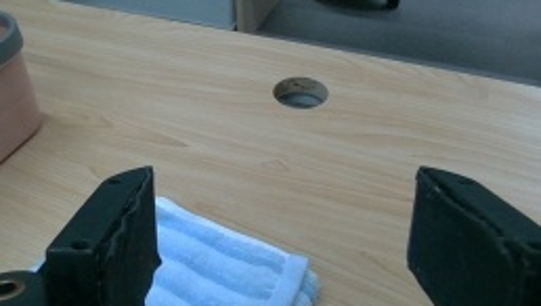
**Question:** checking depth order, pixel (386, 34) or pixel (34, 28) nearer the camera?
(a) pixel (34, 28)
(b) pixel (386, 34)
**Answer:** a

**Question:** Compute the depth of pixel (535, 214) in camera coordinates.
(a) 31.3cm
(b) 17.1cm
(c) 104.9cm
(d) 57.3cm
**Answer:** a

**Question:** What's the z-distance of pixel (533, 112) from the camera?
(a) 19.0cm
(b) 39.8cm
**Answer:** b

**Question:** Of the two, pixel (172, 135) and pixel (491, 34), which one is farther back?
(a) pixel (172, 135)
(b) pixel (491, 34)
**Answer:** b

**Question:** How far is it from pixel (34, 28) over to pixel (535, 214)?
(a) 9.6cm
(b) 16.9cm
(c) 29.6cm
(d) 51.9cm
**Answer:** d

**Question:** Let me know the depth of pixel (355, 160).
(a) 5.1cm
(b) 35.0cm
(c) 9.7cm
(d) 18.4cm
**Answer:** b

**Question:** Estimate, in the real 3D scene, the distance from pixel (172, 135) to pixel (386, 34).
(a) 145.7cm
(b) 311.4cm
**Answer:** a

